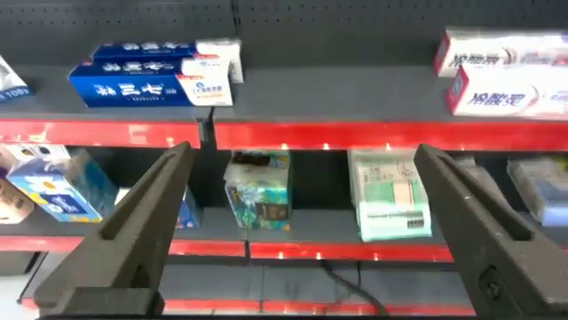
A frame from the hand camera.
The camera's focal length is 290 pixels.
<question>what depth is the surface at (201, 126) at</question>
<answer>424 millimetres</answer>
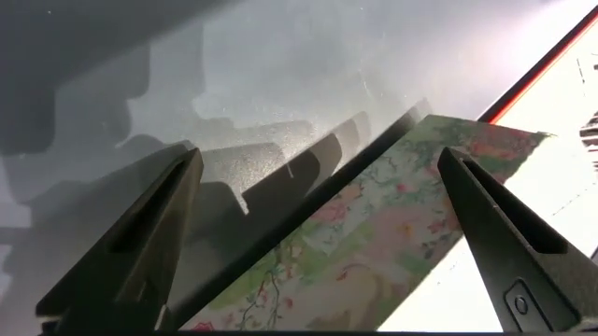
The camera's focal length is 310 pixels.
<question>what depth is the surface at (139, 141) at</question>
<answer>128 millimetres</answer>
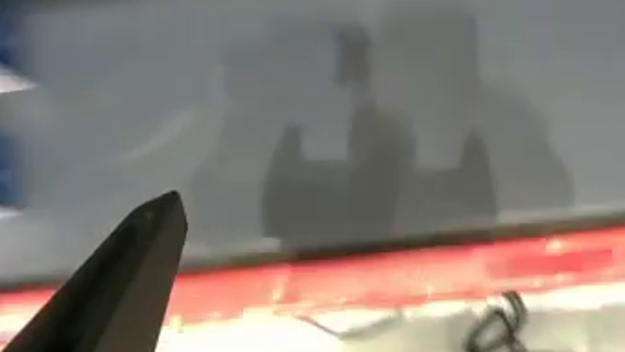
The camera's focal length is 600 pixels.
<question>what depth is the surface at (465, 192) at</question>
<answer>274 millimetres</answer>
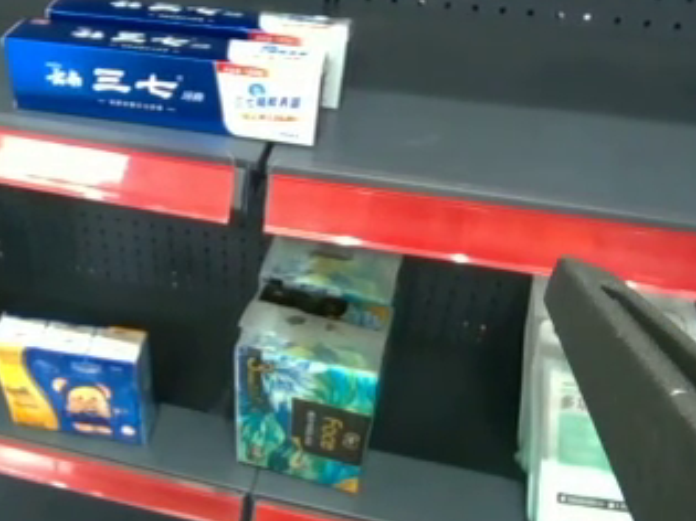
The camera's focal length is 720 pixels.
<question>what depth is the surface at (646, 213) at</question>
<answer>484 millimetres</answer>
